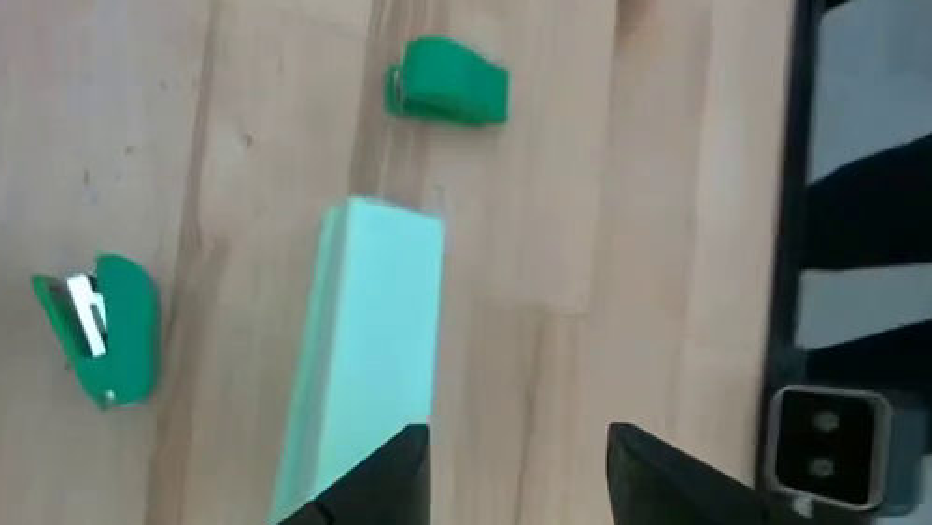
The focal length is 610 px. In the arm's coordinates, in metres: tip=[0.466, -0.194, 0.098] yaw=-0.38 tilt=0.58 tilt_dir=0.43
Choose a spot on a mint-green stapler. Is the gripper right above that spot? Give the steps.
Mint-green stapler: pixel (357, 361)
Where the gripper would land: (371, 414)
Offset right in the image ≈ -0.016 m
Offset up in the image ≈ 0.016 m
Image right, in the arm's axes = (cos(yaw), sin(yaw)) = (cos(-0.38), sin(-0.38)) = (0.929, -0.371)
Image up, in the arm's axes = (-sin(yaw), cos(yaw)) = (0.371, 0.929)
Move = offset right * image right + offset up * image up = -0.016 * (0.929, -0.371) + 0.016 * (0.371, 0.929) = (-0.009, 0.021) m
Goal = tip + move = (0.466, -0.194) + (-0.009, 0.021) = (0.457, -0.173) m
Distance to move = sqrt((-0.009)^2 + 0.021^2) = 0.023 m
Lined up (within 0.02 m)? 0.023 >= 0.02, so no
